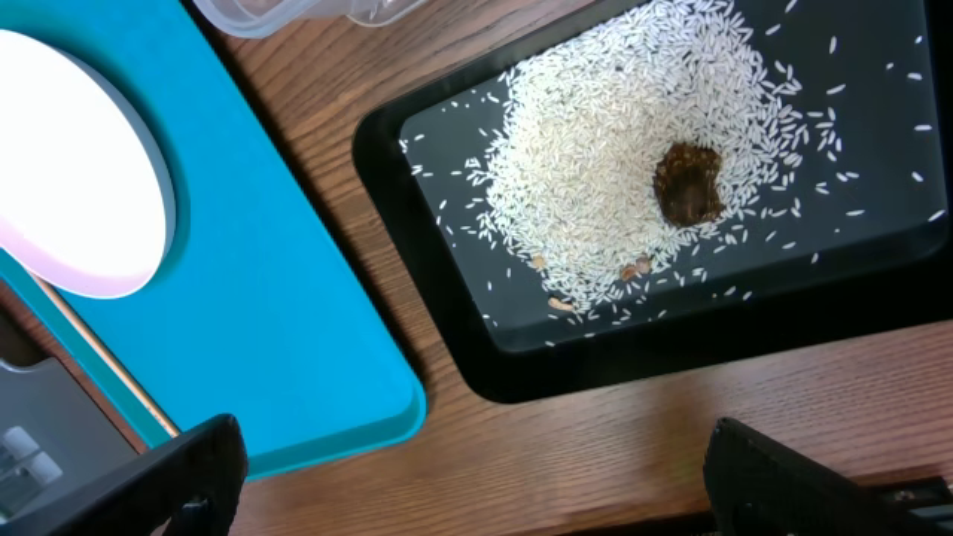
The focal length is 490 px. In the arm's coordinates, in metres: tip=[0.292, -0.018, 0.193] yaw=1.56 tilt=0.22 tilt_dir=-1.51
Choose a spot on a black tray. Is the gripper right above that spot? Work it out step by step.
Black tray: at (868, 291)
Where the gripper would land: (551, 180)
Offset right in the image ~ 0.169 m
Offset up in the image ~ -0.046 m
Image right, in the arm's axes = (cos(yaw), sin(yaw)) = (cos(1.56), sin(1.56)) = (0.011, 1.000)
Image up, in the arm's axes = (-sin(yaw), cos(yaw)) = (-1.000, 0.011)
Move = offset right * image right + offset up * image up = 0.169 * (0.011, 1.000) + (-0.046) * (-1.000, 0.011) = (0.048, 0.168) m
Target = tip + move = (0.292, -0.018) + (0.048, 0.168) = (0.340, 0.150) m
Distance to move = sqrt(0.048**2 + 0.168**2) = 0.175 m
Lined up (within 0.02 m)? 0.175 >= 0.02, so no
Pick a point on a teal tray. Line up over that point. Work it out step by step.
Teal tray: at (249, 337)
Where the gripper would land: (551, 180)
Offset right in the image ~ -0.227 m
Offset up in the image ~ -0.141 m
Image right, in the arm's axes = (cos(yaw), sin(yaw)) = (cos(1.56), sin(1.56)) = (0.011, 1.000)
Image up, in the arm's axes = (-sin(yaw), cos(yaw)) = (-1.000, 0.011)
Move = offset right * image right + offset up * image up = -0.227 * (0.011, 1.000) + (-0.141) * (-1.000, 0.011) = (0.139, -0.229) m
Target = tip + move = (0.292, -0.018) + (0.139, -0.229) = (0.431, -0.247) m
Distance to move = sqrt(0.139**2 + (-0.229)**2) = 0.268 m
Lined up already (within 0.02 m)? 0.268 >= 0.02, so no
